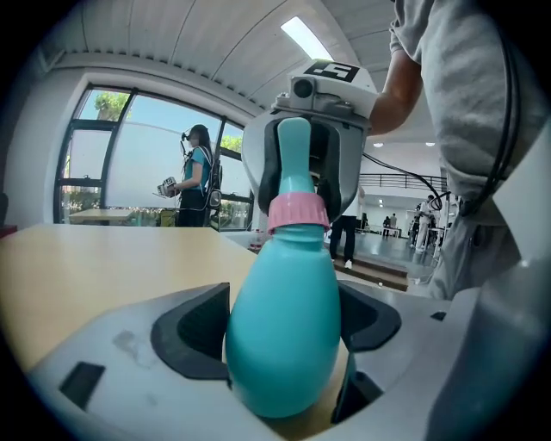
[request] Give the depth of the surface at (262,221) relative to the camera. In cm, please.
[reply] 268
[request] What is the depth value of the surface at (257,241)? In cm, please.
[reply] 264
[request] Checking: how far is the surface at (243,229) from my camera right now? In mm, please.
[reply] 2871
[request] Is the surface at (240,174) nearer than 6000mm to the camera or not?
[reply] yes
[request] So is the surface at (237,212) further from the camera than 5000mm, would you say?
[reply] no
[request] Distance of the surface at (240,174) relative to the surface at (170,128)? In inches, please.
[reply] 61
